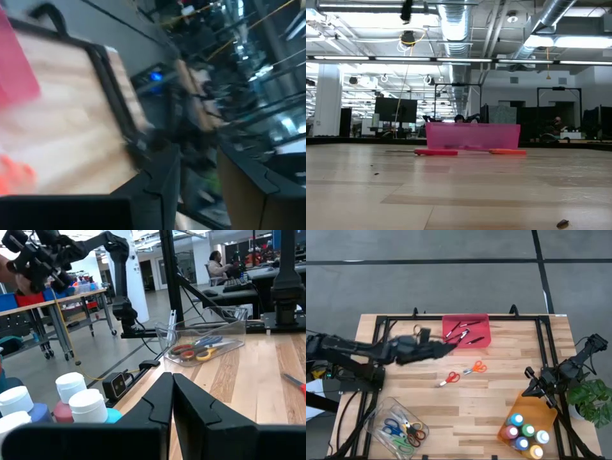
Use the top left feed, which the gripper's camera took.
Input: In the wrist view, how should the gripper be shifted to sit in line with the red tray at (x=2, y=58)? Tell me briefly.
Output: Adjust 333 mm to the left and 30 mm up.
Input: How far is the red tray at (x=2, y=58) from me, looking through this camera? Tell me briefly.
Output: The red tray at (x=2, y=58) sits about 366 mm away.
